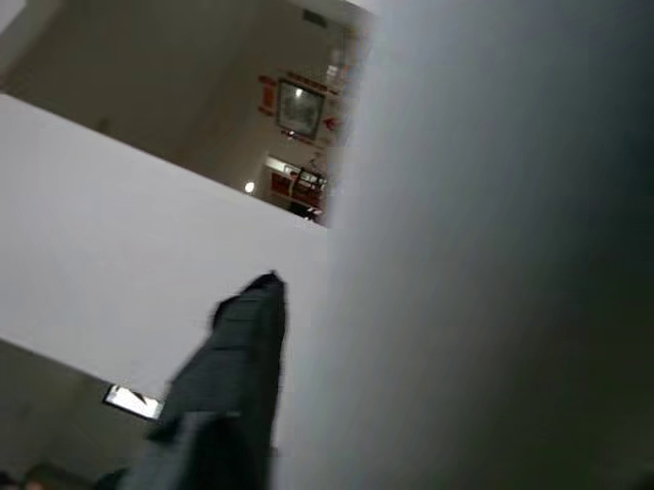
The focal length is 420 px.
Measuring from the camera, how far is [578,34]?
86 millimetres

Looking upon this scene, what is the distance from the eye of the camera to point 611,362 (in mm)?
92

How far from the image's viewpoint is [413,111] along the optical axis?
0.102 metres

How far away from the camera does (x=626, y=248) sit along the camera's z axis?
88 millimetres

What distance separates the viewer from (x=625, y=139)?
0.084m

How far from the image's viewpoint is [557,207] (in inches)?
3.61

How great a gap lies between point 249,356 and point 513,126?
7.6 centimetres

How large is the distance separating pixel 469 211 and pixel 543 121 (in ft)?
0.082

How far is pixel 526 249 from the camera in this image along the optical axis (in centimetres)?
9.5

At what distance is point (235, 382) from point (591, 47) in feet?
0.315

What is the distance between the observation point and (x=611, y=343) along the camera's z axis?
9.1 centimetres

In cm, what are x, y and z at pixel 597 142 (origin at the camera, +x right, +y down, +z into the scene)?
(5.8, -2.1, 8.7)

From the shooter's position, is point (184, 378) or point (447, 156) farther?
point (447, 156)

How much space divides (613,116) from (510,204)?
0.026 m

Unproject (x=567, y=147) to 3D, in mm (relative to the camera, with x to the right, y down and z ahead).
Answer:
(53, -20, 89)

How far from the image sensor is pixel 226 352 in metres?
0.074

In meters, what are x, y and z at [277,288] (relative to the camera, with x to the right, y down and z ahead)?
(-0.012, 0.012, 0.102)

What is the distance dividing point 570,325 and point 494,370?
0.020m

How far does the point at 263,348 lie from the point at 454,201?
0.057 m
